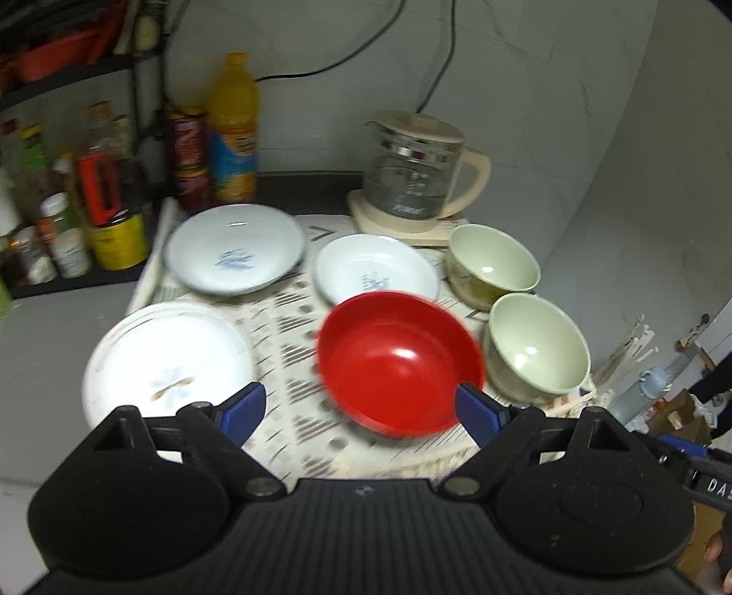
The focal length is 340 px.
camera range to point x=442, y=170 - 48.1 centimetres.
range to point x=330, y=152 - 59.9 centimetres.
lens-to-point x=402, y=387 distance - 36.5 centimetres.
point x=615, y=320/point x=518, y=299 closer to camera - Point x=518, y=299.
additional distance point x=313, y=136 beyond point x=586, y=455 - 50.4 centimetres.
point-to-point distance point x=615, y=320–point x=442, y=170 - 80.4 centimetres.
